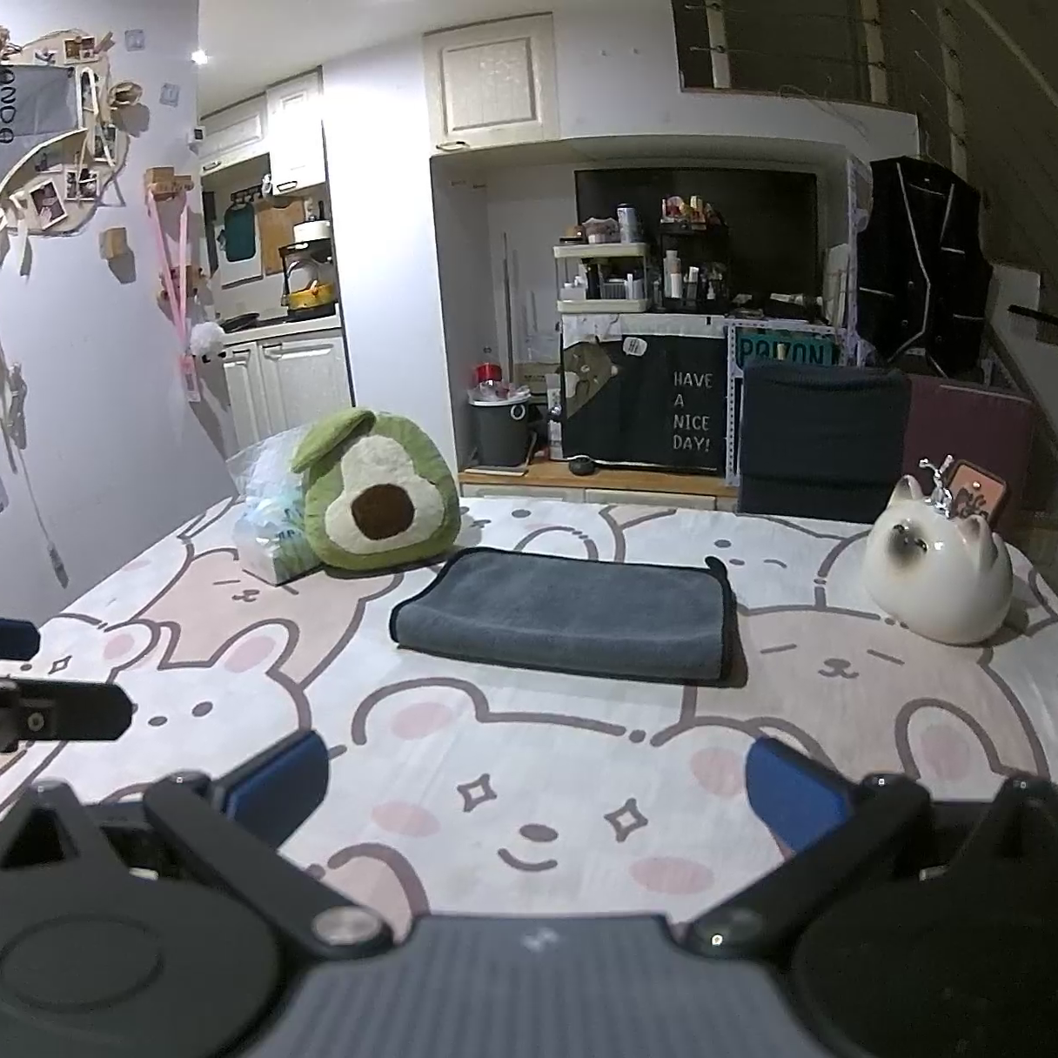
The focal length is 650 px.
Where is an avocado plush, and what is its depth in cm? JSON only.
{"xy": [382, 492], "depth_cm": 68.7}
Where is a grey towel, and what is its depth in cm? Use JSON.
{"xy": [498, 606], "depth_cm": 60.7}
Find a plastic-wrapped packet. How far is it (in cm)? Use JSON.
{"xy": [271, 544], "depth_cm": 68.0}
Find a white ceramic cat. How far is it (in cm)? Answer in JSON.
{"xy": [933, 571], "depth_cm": 50.7}
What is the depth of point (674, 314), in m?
2.064
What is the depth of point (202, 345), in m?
1.165
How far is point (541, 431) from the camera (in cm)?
256.6
